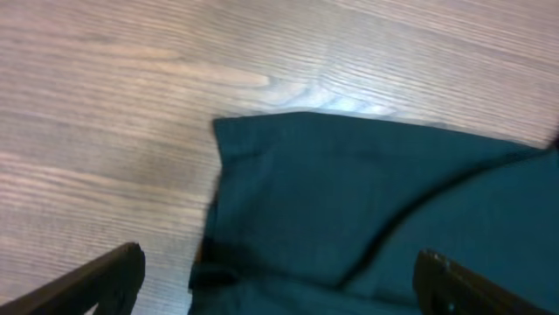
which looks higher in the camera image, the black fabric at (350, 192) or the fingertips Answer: the black fabric at (350, 192)
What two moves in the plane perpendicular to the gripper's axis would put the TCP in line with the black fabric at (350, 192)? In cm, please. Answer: 6.8 cm to the right / 7.8 cm down
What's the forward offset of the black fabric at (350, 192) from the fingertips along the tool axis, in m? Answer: 0.162 m
